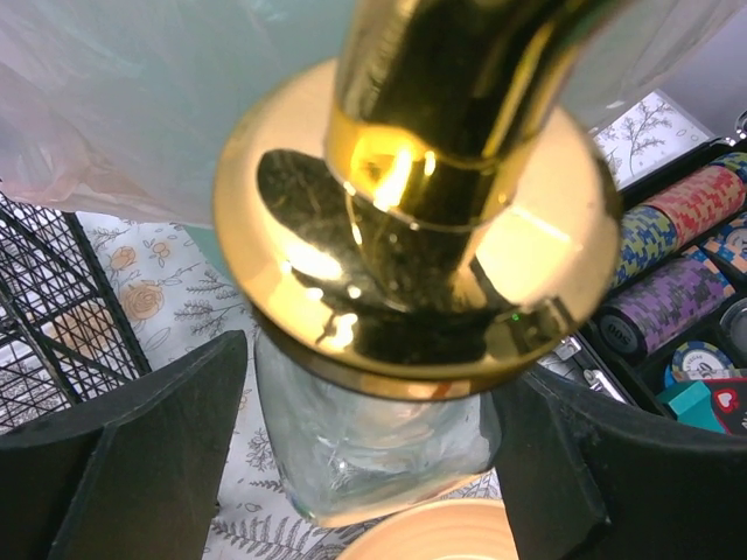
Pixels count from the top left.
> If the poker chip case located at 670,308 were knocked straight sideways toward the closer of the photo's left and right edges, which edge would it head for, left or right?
right
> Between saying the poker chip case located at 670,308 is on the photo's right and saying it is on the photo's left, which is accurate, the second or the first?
the first
